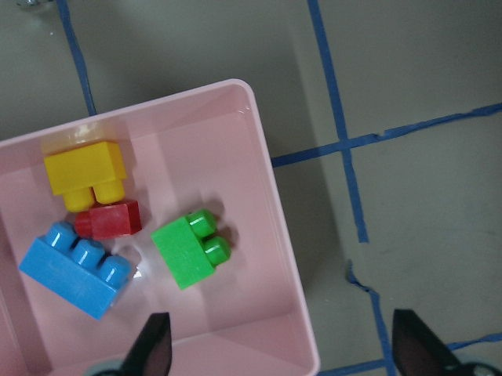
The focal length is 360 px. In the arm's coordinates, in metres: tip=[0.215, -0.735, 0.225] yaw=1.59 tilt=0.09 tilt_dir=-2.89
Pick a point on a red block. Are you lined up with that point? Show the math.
Red block: at (118, 219)
Going straight down, the gripper lands at: (269, 238)
Offset right in the picture ≈ -0.147 m
Offset up in the picture ≈ 0.025 m
Picture right, in the arm's axes = (cos(yaw), sin(yaw)) = (cos(1.59), sin(1.59)) = (-0.019, 1.000)
Picture up, in the arm's axes = (-sin(yaw), cos(yaw)) = (-1.000, -0.019)
Move = offset right × picture right + offset up × picture up = -0.147 × (-0.019, 1.000) + 0.025 × (-1.000, -0.019) = (-0.022, -0.147) m
Goal = tip + move = (0.215, -0.735) + (-0.022, -0.147) = (0.193, -0.882) m
Distance to move = √((-0.022)² + (-0.147)²) = 0.149 m
Lined up (within 0.02 m)? 0.149 ≥ 0.02, so no
